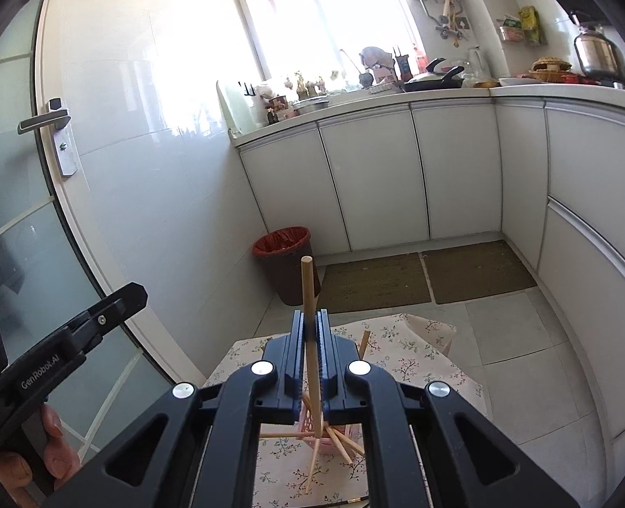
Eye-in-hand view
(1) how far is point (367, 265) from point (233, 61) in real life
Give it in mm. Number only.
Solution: 1371
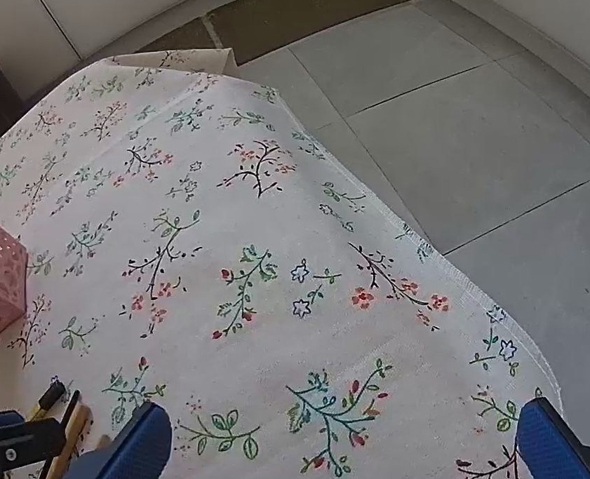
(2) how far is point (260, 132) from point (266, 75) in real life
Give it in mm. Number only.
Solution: 570
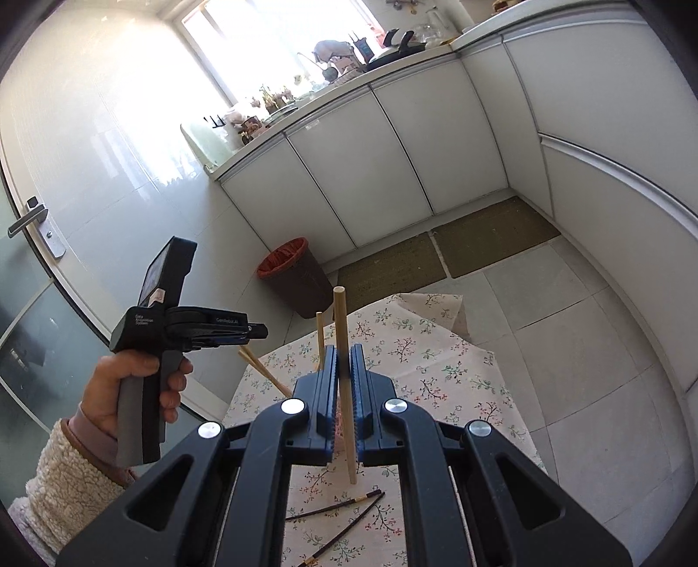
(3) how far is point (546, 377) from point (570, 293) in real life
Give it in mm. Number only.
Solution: 289
